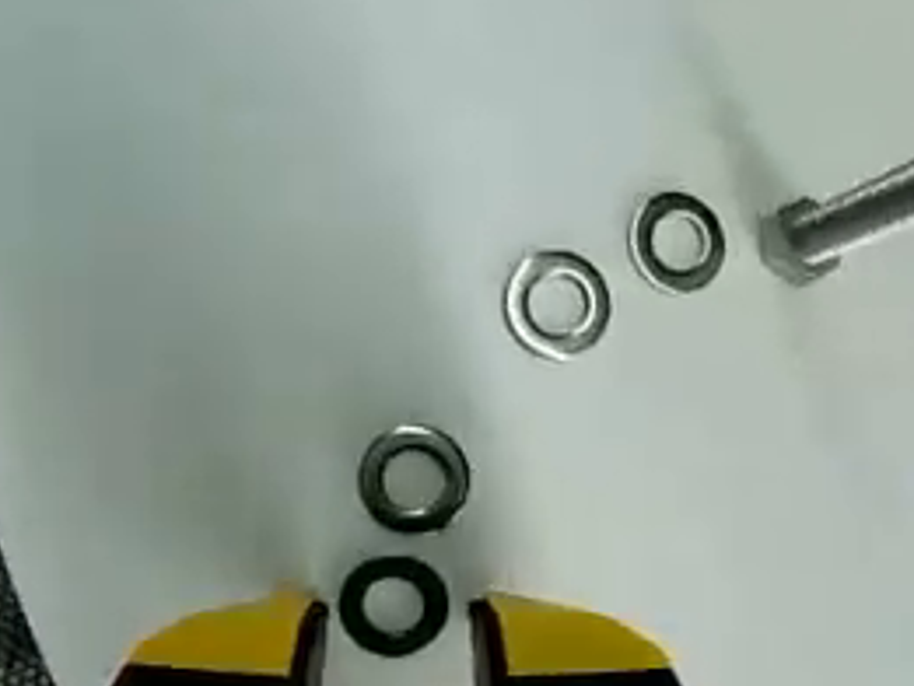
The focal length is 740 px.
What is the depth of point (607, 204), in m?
0.136
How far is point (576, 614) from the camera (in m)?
0.096
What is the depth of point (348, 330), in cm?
13.3
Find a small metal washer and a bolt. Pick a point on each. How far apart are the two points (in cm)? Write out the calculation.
Small metal washer: pixel (541, 267), depth ≈ 13.4 cm
Bolt: pixel (807, 239), depth ≈ 12.3 cm
Difference across the image ≈ 5.1 cm
Depth difference = 13.4 - 12.3 = 1.1 cm
Distance = sqrt(difference across the image^2 + depth difference^2) = sqrt(5.1^2 + 1.1^2) = 5.2 cm
